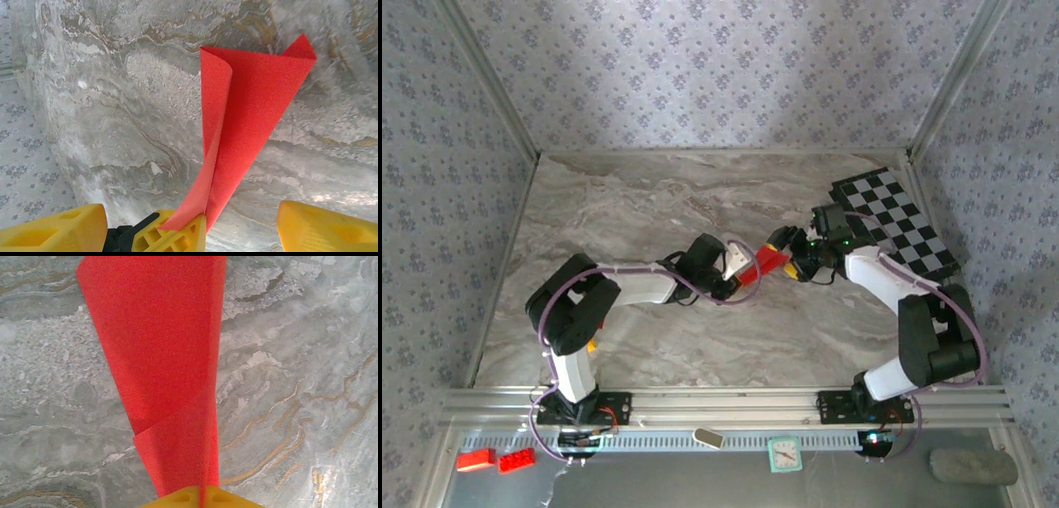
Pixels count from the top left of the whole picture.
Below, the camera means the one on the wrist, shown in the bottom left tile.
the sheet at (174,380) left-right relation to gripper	left
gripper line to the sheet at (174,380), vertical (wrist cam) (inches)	up 1.1
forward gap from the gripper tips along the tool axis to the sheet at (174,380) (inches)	2.1
